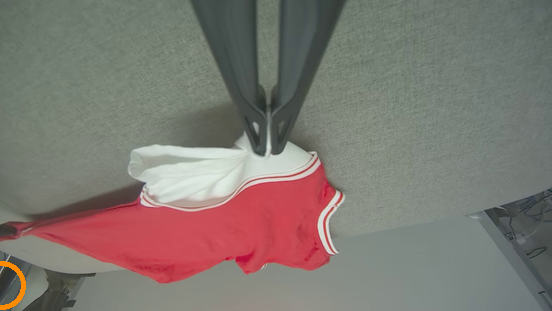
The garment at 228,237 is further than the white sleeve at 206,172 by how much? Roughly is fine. 127 millimeters
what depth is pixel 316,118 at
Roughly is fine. 175 millimeters
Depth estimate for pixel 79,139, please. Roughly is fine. 188 millimeters
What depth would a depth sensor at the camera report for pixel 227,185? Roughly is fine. 168 millimeters
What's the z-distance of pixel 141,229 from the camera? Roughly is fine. 274 millimeters
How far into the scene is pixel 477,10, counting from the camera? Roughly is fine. 124 millimeters
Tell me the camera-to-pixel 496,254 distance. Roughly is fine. 451 millimeters
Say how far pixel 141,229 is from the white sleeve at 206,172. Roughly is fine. 196 millimeters
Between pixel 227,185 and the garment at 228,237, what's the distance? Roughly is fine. 136 millimeters
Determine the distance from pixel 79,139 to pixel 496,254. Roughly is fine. 766 millimeters
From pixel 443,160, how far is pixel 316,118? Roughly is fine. 146 millimeters
